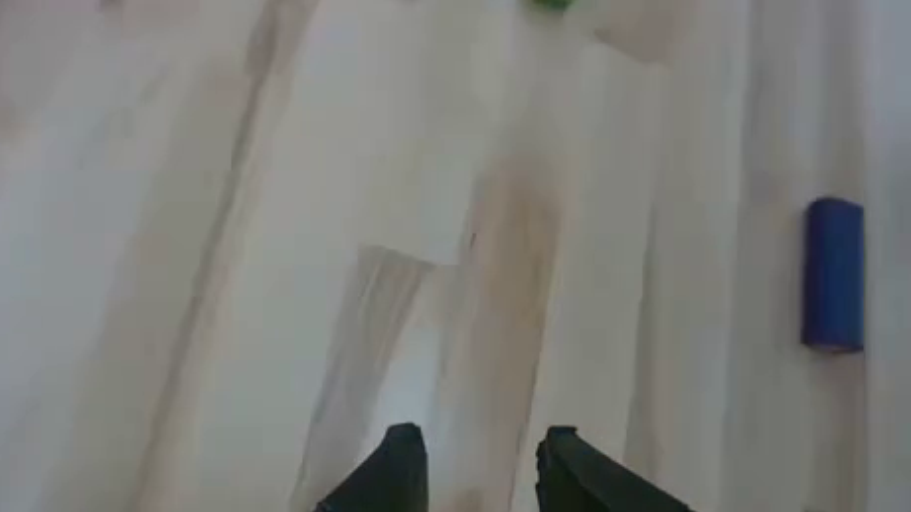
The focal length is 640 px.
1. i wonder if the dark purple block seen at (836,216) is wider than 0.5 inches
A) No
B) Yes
B) Yes
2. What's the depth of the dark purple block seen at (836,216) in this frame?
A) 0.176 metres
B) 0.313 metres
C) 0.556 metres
B) 0.313 metres
